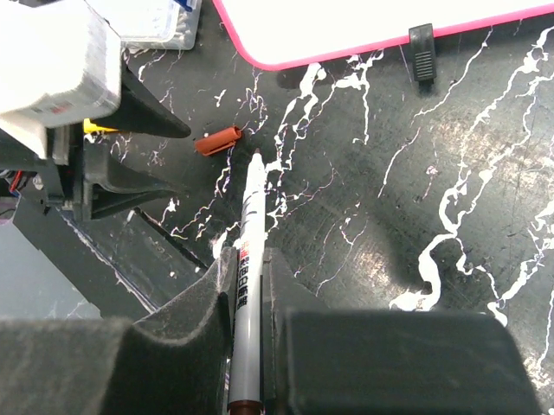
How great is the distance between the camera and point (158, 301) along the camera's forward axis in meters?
0.355

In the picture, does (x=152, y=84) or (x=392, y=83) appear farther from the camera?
(x=152, y=84)

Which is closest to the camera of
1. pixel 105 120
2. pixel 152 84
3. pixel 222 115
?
pixel 105 120

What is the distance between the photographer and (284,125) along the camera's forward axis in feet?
0.972

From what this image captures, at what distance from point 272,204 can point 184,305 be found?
21.7 cm

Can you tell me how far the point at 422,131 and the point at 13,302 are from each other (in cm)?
50.6

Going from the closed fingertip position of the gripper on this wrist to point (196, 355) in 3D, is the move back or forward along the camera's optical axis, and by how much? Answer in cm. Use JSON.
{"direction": "back", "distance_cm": 10.1}

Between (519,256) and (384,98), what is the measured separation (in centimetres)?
13.2

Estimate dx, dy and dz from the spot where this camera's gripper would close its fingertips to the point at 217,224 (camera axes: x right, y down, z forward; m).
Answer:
(-0.041, -0.005, 0.175)

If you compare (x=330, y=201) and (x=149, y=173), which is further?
(x=149, y=173)

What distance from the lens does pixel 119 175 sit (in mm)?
233

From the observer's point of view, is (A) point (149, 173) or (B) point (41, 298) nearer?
(A) point (149, 173)

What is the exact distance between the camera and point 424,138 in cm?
25.1

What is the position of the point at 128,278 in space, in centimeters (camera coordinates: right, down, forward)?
(-14.9, 7.2, 37.2)

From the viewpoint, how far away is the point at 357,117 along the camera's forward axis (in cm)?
27.1

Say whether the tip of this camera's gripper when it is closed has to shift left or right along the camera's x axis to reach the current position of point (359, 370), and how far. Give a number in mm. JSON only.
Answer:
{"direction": "right", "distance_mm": 17}

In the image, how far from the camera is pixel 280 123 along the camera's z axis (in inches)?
11.72

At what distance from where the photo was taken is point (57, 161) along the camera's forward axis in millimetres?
191

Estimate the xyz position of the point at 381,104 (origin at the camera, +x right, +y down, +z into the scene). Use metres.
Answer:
(0.073, -0.072, 0.263)

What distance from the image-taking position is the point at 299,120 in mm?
291

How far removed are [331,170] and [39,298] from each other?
384mm

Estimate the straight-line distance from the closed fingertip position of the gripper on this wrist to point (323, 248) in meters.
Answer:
0.141

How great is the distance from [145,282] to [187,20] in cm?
24.2

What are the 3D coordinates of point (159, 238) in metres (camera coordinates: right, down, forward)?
(-0.112, 0.029, 0.355)

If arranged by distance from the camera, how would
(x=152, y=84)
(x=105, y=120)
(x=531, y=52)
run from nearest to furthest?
1. (x=531, y=52)
2. (x=105, y=120)
3. (x=152, y=84)

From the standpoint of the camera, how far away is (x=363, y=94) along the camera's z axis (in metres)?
0.269

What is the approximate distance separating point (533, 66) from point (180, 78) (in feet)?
0.891
